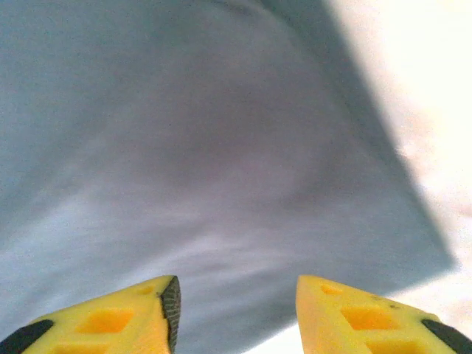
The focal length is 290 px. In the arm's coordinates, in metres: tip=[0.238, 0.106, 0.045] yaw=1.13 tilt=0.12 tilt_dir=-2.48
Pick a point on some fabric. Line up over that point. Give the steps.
Fabric: pixel (200, 141)
Spot straight below the gripper: (246, 226)
Gap right in the picture ≈ -0.018 m
Gap up in the picture ≈ 0.039 m
Picture right, in the arm's axes = (cos(yaw), sin(yaw)) = (cos(1.13), sin(1.13)) = (0.427, 0.904)
Picture up, in the arm's axes = (-sin(yaw), cos(yaw)) = (-0.904, 0.427)
Move = gap right × picture right + gap up × picture up = -0.018 × (0.427, 0.904) + 0.039 × (-0.904, 0.427) = (-0.043, 0.000) m
New position = tip + move = (0.238, 0.106) + (-0.043, 0.000) = (0.195, 0.106) m
Length of the move = √((-0.043)² + 0.000²) = 0.043 m
Already lined up (within 0.02 m)? 0.043 ≥ 0.02, so no
